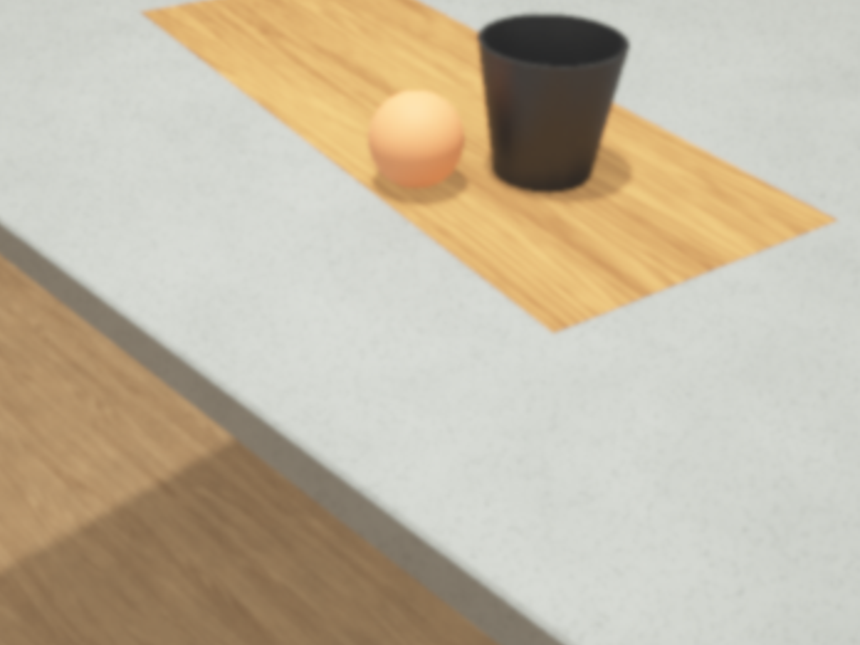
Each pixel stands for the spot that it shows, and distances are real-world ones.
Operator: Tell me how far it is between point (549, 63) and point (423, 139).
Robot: 113 mm
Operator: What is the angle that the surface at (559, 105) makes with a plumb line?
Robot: 9°
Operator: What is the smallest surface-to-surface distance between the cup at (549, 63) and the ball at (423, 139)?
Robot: 16 mm
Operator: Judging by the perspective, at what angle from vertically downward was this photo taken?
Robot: 55°
